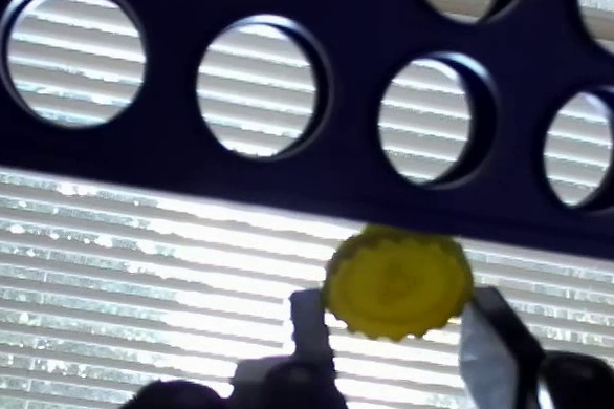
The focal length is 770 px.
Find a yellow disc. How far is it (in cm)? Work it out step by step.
Pixel: (396, 284)
Edges: (326, 273), (471, 298)
Size in pixels = √((471 − 326)² + (298 − 273)²) = 147 px
Actual size ≈ 3.1 cm
Distance = focal length × actual size ÷ size in pixels = 770 × 3.1 ÷ 147 = 16.2 cm
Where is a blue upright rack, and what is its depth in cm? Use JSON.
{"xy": [355, 36], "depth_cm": 14.7}
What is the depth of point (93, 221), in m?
0.73
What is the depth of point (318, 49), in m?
0.15
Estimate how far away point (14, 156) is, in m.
0.14
